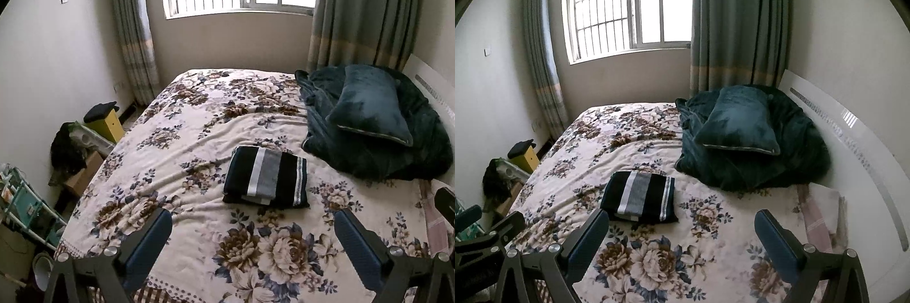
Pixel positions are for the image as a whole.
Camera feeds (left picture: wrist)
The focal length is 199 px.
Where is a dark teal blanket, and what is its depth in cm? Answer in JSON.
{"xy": [379, 158], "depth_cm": 70.0}
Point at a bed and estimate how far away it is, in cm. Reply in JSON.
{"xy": [250, 126], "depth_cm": 102.2}
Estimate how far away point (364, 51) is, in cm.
131.5
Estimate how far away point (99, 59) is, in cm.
134.8
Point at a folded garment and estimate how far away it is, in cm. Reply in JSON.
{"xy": [266, 179], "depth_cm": 71.0}
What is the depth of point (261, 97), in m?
1.206
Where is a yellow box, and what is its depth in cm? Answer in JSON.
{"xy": [109, 126], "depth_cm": 136.8}
